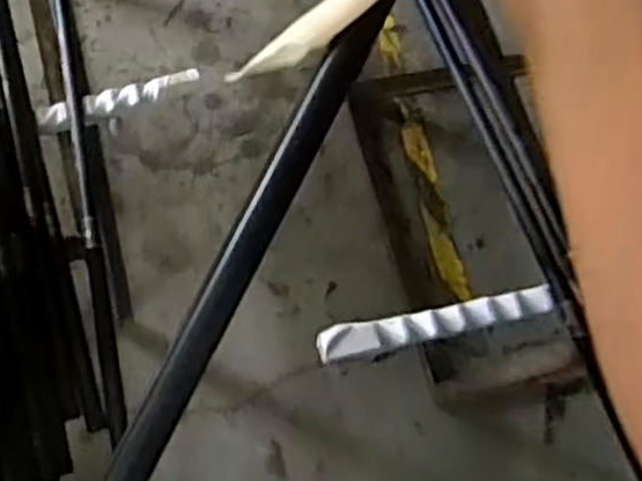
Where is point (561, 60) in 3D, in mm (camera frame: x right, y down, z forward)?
(87, -68, 321)

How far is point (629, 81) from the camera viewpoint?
30.9 cm

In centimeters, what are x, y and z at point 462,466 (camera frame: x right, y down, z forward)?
(18.5, 30.7, 128.6)

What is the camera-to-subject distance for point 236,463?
1.27m

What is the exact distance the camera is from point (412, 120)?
1414 millimetres

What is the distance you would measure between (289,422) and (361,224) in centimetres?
31.9

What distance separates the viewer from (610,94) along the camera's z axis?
0.31 meters

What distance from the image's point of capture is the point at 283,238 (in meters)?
1.33

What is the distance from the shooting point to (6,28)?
0.85 m

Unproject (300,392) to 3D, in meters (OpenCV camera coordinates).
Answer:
(-0.039, 0.221, 1.301)

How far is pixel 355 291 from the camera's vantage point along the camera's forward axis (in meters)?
1.33

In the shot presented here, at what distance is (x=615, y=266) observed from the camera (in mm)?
333

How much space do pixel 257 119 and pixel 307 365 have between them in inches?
16.05

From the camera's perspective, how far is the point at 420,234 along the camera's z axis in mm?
1361
